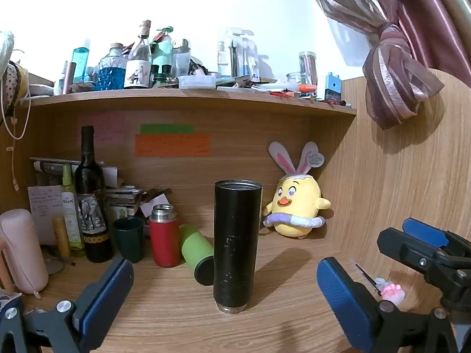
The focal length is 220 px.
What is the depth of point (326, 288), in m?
0.096
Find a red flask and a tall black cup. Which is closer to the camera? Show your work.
Red flask: pixel (164, 225), depth ≈ 41.5 cm
Tall black cup: pixel (238, 198), depth ≈ 27.0 cm
Depths: 27.0 < 41.5
Closer: tall black cup
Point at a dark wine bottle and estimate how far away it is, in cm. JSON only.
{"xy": [90, 183], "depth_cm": 38.6}
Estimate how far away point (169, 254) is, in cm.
43.6
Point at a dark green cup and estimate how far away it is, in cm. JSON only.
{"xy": [124, 242], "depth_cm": 41.6}
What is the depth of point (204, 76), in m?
0.334
